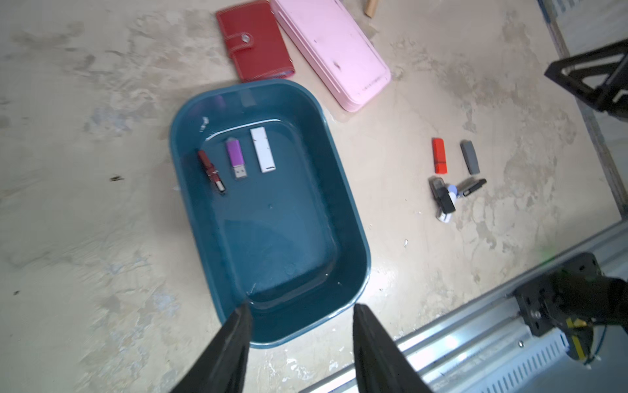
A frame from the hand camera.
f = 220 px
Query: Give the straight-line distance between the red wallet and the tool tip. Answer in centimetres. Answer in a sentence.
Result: The gap is 31.5 cm.
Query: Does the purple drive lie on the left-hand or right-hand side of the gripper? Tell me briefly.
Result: Left, judging by the image.
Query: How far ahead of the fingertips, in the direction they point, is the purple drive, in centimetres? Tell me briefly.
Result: Roughly 20.6 cm ahead of the tips.
